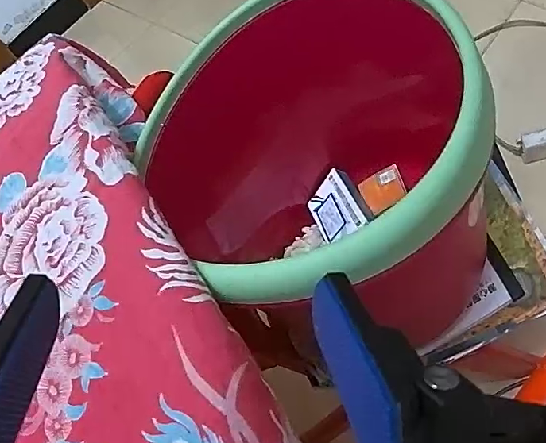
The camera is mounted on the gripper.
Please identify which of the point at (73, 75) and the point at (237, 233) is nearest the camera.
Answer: It looks like the point at (73, 75) is nearer.
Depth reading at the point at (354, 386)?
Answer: 93 millimeters or so.
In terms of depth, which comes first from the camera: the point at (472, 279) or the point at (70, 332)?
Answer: The point at (70, 332).
